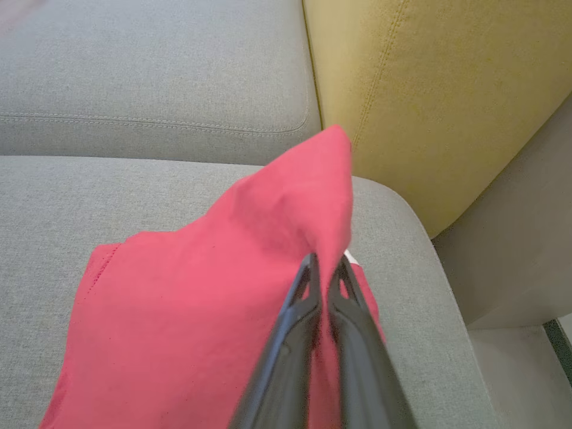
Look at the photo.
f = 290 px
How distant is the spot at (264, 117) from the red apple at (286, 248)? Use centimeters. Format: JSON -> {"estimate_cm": null}
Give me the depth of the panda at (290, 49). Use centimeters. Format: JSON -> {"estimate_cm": null}
what is distance of the spot at (395, 264) to the camera
Use centimeters. Format: JSON -> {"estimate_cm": 29.0}
Which is closest to the camera between the spot at (265, 39) and the grey cushion at (0, 239)? Format: JSON -> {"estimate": "grey cushion at (0, 239)"}
